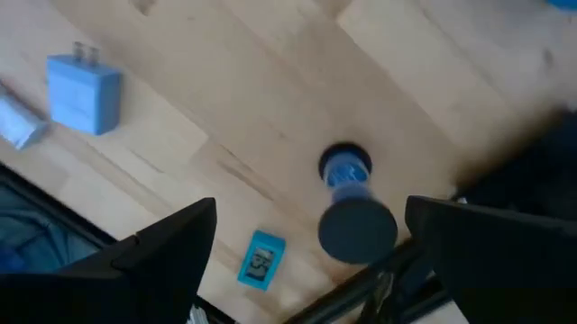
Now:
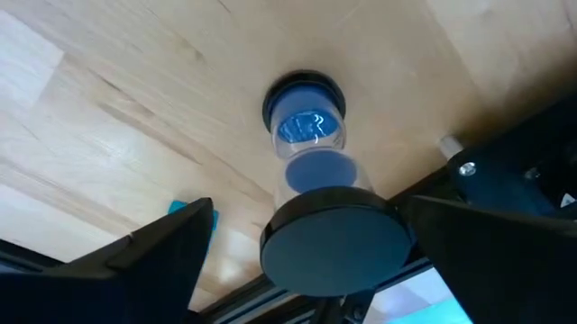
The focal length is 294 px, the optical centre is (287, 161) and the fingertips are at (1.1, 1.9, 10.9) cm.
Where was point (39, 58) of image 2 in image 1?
[193, 139]
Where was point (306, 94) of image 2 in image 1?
[346, 155]
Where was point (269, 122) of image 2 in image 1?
[322, 173]
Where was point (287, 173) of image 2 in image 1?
[333, 195]
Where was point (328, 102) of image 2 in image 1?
[359, 160]
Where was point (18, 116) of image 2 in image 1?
[175, 172]
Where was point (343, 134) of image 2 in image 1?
[369, 182]
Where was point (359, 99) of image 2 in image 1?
[381, 161]
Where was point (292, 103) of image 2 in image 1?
[337, 160]
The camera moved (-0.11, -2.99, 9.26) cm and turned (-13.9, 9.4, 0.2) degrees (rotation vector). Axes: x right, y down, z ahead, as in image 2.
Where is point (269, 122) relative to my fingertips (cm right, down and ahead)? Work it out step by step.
In image 1: (322, 173)
Lens distortion: small
Corrected for the turn = (322, 173) rotated by (13.9, -9.4, -0.2) degrees = (273, 101)
Disparity in y = 101 - 122 = -21 px
Pixels from centre = 101 - 161 = -60 px
Depth = (focal length * move down - pixels from centre * move ahead) / disparity = (294 * (-2.99) - (-60) * 9.26) / (-21) = (-879.06 - (-555.6)) / (-21) = -323.46 / (-21) = 15.4 cm
Right of the camera = (x - centre x) * depth / focal length = (269 - 287) * 15.4 / 294 = -0.9 cm
Down from the camera = (y - centre y) * depth / focal length = (122 - 161) * 15.4 / 294 = -2.0 cm
Offset = (right, down, depth) - fingertips = (-0.9, -2.0, 15.4) - (1.1, 1.9, 10.9) = (-2.0, -3.9, 4.5) cm
If I closed now, would that point be between the fingertips? no
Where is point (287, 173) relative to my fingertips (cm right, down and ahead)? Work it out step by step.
In image 1: (333, 195)
Lens distortion: small
Corrected for the turn = (333, 195) rotated by (13.9, -9.4, -0.2) degrees = (284, 123)
Disparity in y = 123 - 173 = -50 px
Pixels from centre = 123 - 161 = -38 px
Depth = (focal length * move down - pixels from centre * move ahead) / disparity = (294 * (-2.99) - (-38) * 9.26) / (-50) = (-879.06 - (-351.88)) / (-50) = -527.18 / (-50) = 10.5 cm
Right of the camera = (x - centre x) * depth / focal length = (287 - 287) * 10.5 / 294 = 0.0 cm
Down from the camera = (y - centre y) * depth / focal length = (173 - 161) * 10.5 / 294 = 0.4 cm
Offset = (right, down, depth) - fingertips = (0.0, 0.4, 10.5) - (1.1, 1.9, 10.9) = (-1.1, -1.5, -0.4) cm
If I closed now, would that point be between the fingertips? maybe
